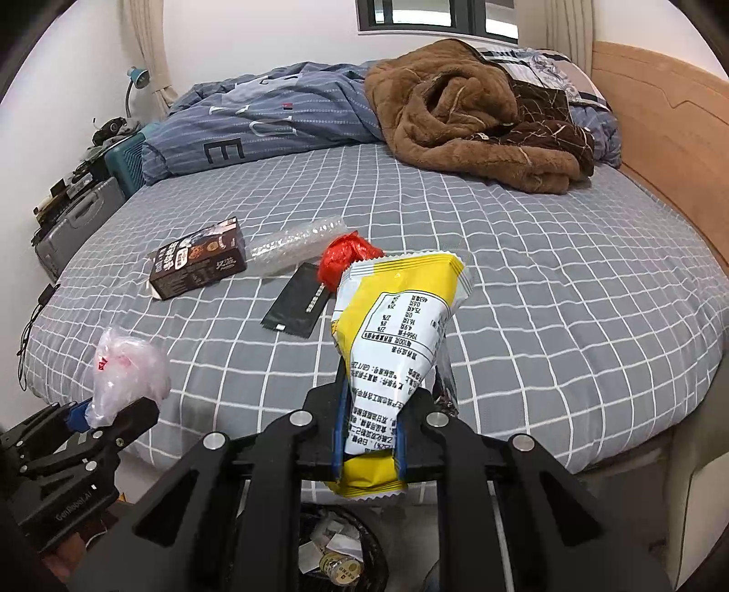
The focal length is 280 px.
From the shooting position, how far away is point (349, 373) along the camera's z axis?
9.2 centimetres

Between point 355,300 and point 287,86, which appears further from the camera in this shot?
point 287,86

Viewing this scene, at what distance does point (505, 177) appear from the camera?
517 millimetres

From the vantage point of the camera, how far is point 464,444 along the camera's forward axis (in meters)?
0.064

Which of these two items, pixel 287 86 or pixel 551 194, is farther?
pixel 287 86

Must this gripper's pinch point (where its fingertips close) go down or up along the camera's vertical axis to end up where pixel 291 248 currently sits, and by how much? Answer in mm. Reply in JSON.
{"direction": "up", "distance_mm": 99}

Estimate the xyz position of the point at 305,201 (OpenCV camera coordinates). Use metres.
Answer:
(-0.133, -0.193, 0.534)

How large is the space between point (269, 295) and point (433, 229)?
26.0 centimetres

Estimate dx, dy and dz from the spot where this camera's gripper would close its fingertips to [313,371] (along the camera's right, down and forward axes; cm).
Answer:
(-5.5, 3.3, 12.3)

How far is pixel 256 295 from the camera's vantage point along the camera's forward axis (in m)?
0.341

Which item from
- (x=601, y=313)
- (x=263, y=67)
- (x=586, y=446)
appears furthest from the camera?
(x=263, y=67)

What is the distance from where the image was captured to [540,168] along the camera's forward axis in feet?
1.571

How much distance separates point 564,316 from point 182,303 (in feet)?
1.680

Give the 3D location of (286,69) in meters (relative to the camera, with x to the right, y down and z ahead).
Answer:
(-0.354, -0.948, 0.848)

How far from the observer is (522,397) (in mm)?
220

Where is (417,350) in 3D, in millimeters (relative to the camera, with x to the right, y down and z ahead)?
(15, 18, 90)

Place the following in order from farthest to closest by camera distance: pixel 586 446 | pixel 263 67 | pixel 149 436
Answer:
pixel 263 67, pixel 149 436, pixel 586 446

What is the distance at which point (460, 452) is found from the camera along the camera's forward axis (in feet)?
0.201

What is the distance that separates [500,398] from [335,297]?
0.211 metres

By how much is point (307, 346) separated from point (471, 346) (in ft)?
0.540

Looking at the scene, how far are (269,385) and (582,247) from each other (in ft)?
1.609

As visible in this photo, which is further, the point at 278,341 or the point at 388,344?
the point at 278,341

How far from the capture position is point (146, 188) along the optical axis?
80.9 centimetres

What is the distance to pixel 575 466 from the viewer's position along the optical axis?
184 mm

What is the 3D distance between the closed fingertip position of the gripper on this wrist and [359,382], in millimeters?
43

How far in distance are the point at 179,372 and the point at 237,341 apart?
0.263ft

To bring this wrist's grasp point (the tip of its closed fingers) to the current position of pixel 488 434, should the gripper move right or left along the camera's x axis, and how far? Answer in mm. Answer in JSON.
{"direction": "right", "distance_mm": 100}
